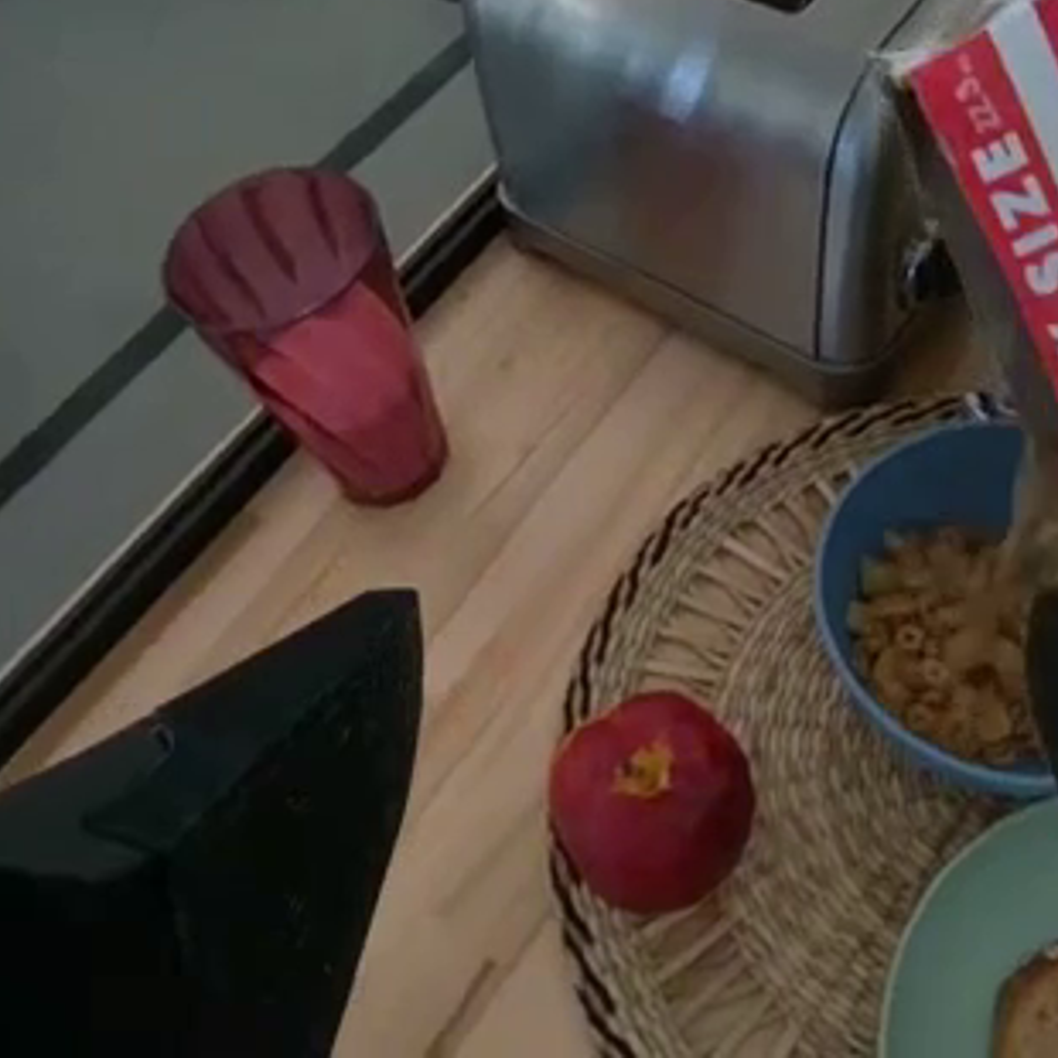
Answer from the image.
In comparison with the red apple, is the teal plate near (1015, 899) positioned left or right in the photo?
right
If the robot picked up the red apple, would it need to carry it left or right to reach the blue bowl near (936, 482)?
right
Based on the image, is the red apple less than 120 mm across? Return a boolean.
true
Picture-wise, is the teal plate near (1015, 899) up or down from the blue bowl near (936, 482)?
down
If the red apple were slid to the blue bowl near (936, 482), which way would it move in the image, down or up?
up
